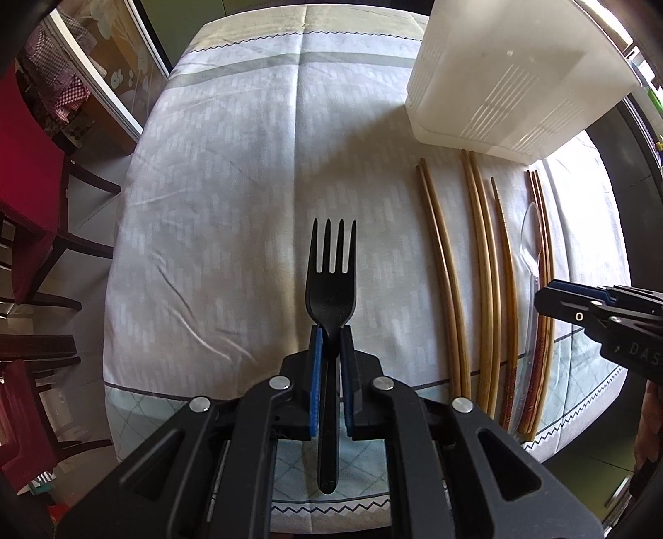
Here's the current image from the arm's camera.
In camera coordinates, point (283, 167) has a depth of 159mm.
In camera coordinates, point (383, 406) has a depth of 69mm.
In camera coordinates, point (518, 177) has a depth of 167mm.
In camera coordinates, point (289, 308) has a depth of 145mm.
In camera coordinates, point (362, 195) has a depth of 157mm.
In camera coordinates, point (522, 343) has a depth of 145mm.
